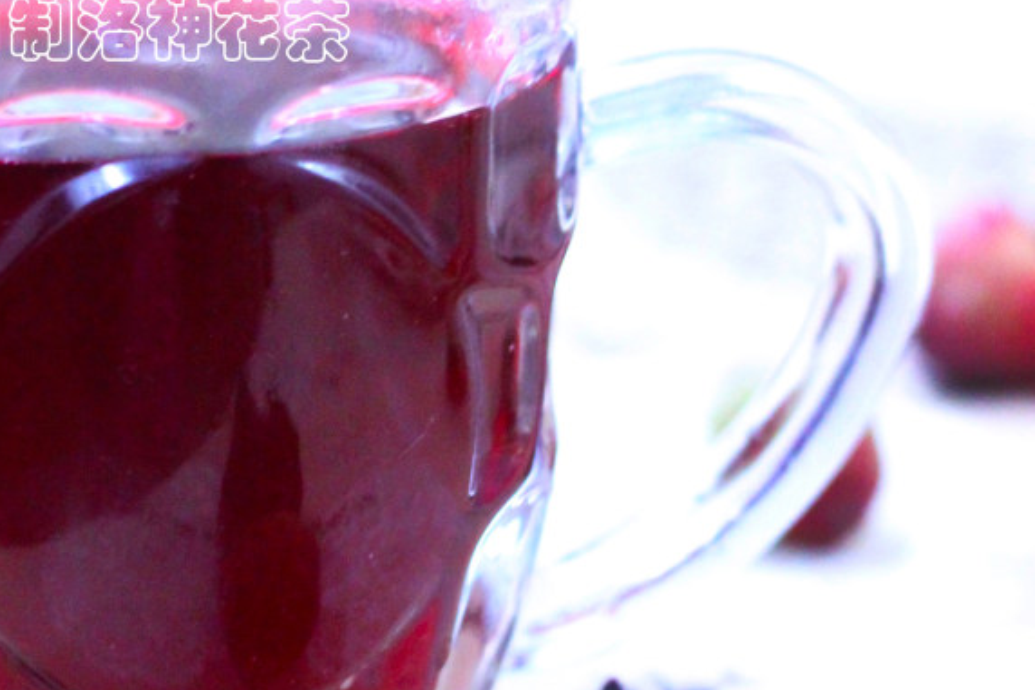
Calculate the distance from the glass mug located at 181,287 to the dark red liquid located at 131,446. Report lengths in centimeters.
1.4 centimeters
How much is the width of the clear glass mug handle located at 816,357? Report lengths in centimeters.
3.3 centimeters
